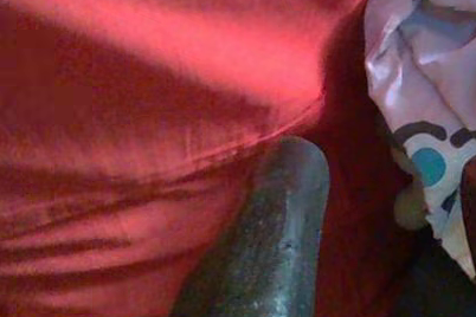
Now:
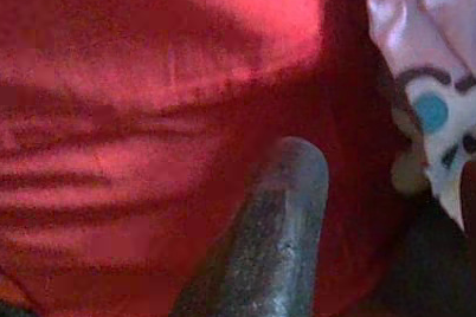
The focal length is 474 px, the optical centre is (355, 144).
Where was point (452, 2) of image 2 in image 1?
[445, 61]
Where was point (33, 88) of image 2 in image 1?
[67, 170]
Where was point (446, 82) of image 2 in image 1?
[442, 137]
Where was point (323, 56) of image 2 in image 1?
[326, 113]
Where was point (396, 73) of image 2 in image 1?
[394, 129]
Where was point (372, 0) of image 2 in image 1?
[369, 60]
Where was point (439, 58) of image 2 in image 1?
[435, 114]
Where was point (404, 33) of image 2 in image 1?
[401, 90]
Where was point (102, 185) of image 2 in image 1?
[124, 246]
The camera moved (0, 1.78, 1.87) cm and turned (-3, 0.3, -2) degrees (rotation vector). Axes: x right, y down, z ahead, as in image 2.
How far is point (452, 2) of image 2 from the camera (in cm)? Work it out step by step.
Match in image 1: (445, 61)
Lens distortion: small
With the camera's turn undone = (445, 61) rotated by (3, -0.3, 2) degrees = (447, 38)
Disparity in y = 38 − 2 = 36 px
Pixels from centre = 38 − 144 = -106 px
Depth = (focal length × move down − pixels from centre × move ahead) ÷ disparity = (474 × 1.78 − (-106) × 1.87) ÷ 36 = (843.72 − (-198.22)) ÷ 36 = 1041.94 ÷ 36 = 28.9 cm
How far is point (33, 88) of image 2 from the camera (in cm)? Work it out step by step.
Match in image 1: (67, 170)
Lens distortion: small
With the camera's turn undone = (67, 170) rotated by (3, -0.3, 2) degrees = (64, 135)
Disparity in y = 135 − 88 = 47 px
Pixels from centre = 135 − 144 = -9 px
Depth = (focal length × move down − pixels from centre × move ahead) ÷ disparity = (474 × 1.78 − (-9) × 1.87) ÷ 47 = (843.72 − (-16.83)) ÷ 47 = 860.55 ÷ 47 = 18.3 cm
